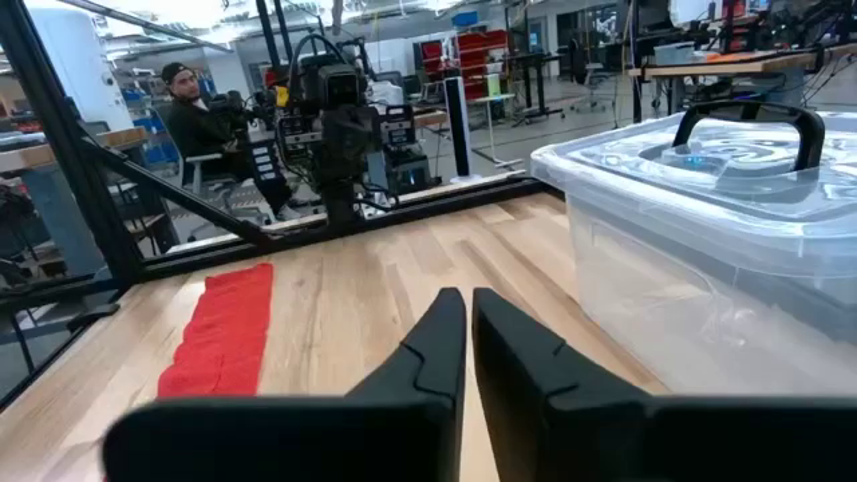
**Question:** what's the in-plane offset to the red strip at (216, 367) from the tool tip's line
A: left: 22.4 cm and down: 21.9 cm
B: right: 22.4 cm and up: 21.9 cm
C: left: 22.4 cm and up: 21.9 cm
D: right: 22.4 cm and down: 21.9 cm
**Answer:** A: left: 22.4 cm and down: 21.9 cm

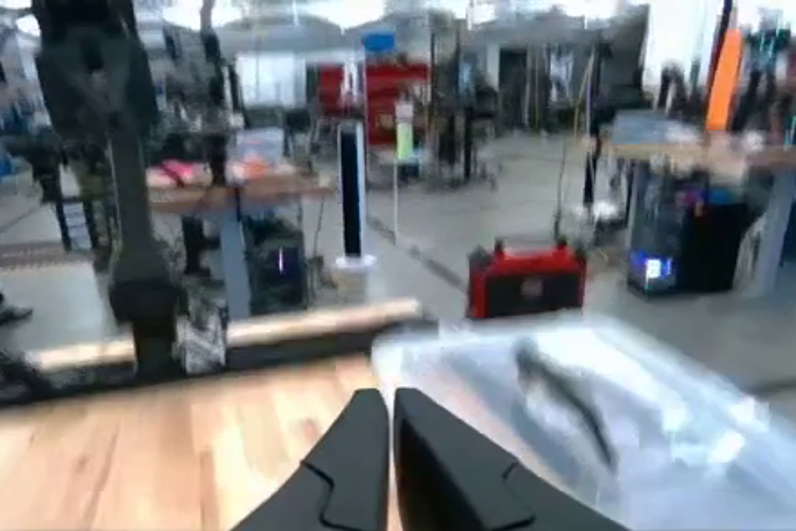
**Question:** what's the in-plane offset to the lid at (630, 427) from the tool tip's line
A: left: 15.3 cm and up: 11.2 cm
B: right: 15.3 cm and up: 11.2 cm
C: right: 15.3 cm and down: 11.2 cm
D: left: 15.3 cm and down: 11.2 cm
**Answer:** C: right: 15.3 cm and down: 11.2 cm

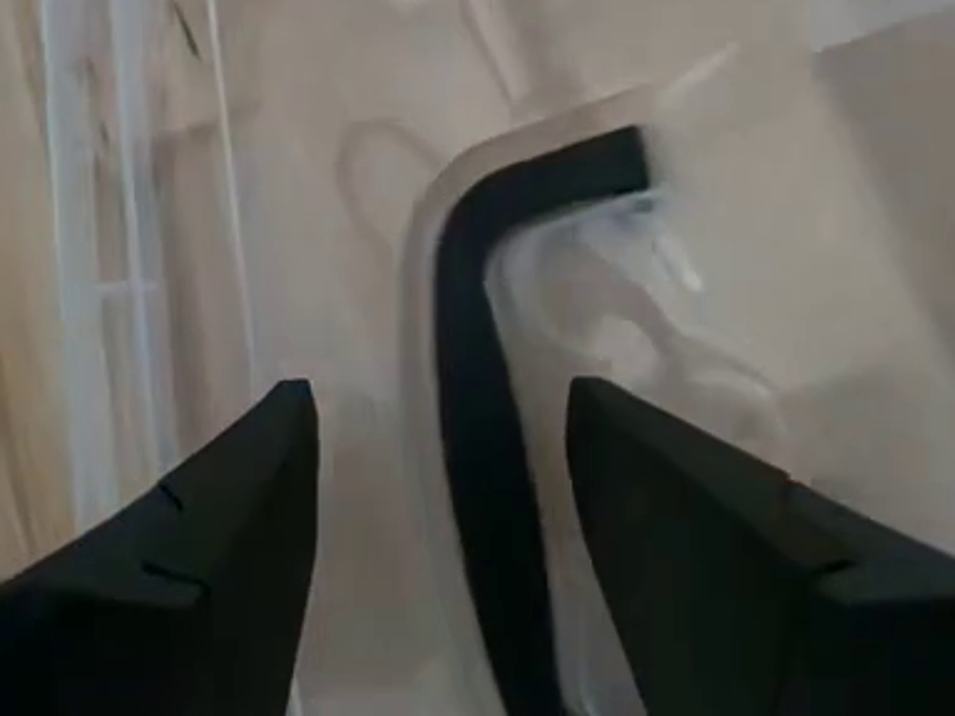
**Question:** what's the in-plane offset to the lid at (349, 21) from the tool tip's line
A: left: 1.5 cm and up: 4.9 cm
B: left: 1.5 cm and down: 4.9 cm
**Answer:** A: left: 1.5 cm and up: 4.9 cm

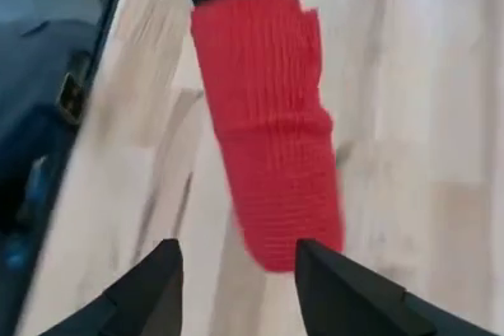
**Question:** what's the in-plane offset to the red cloth at (256, 33) from the tool tip's line
A: right: 0.8 cm and down: 5.7 cm
B: right: 0.8 cm and up: 5.7 cm
**Answer:** B: right: 0.8 cm and up: 5.7 cm

